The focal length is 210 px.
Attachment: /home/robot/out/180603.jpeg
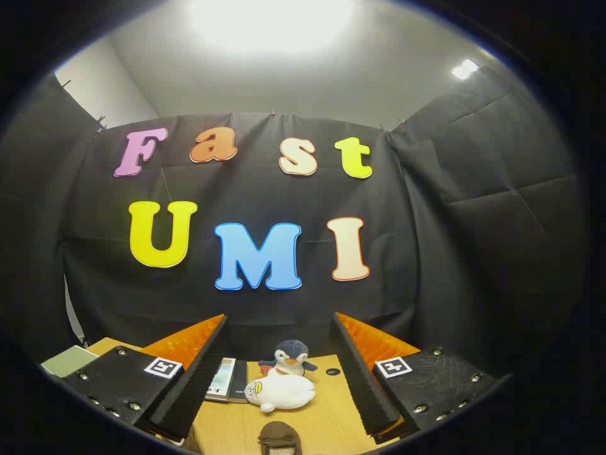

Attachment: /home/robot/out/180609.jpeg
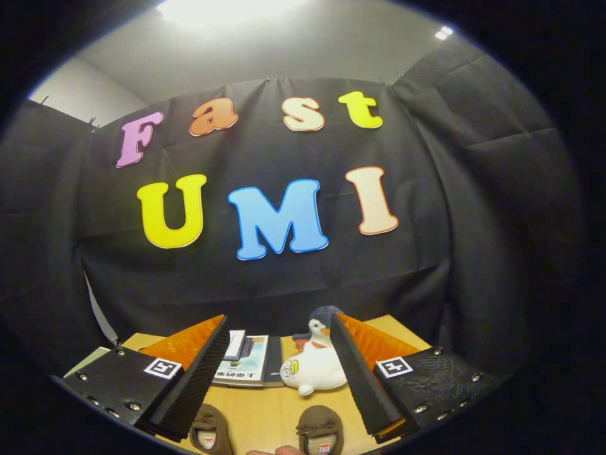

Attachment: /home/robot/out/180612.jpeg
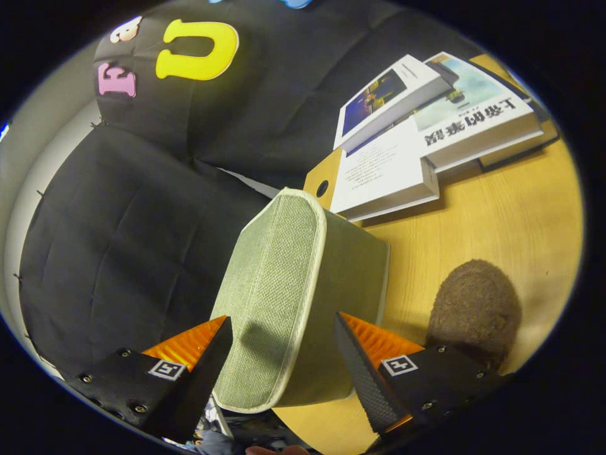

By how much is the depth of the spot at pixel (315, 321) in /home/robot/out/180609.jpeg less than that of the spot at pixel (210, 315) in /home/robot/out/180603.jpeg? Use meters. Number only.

0.224

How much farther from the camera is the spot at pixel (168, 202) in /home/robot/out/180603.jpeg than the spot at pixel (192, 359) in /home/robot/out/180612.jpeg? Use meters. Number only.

0.719

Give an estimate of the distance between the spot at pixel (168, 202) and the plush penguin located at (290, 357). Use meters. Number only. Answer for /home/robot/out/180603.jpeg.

0.857

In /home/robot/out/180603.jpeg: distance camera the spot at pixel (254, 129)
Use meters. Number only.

0.973

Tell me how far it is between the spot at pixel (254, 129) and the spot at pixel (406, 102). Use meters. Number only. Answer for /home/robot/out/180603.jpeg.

1.689

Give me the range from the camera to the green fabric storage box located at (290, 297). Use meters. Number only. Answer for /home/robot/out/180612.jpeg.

0.163

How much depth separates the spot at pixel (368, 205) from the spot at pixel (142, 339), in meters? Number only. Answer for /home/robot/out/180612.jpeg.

0.328

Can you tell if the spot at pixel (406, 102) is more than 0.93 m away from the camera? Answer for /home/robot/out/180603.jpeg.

yes

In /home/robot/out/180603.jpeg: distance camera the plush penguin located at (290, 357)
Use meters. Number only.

0.473

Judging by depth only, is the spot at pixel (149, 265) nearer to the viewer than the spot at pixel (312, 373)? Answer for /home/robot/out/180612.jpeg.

no

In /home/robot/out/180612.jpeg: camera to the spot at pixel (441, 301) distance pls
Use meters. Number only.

0.172

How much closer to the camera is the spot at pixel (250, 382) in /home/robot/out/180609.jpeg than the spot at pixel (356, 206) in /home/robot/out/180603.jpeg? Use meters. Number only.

0.565

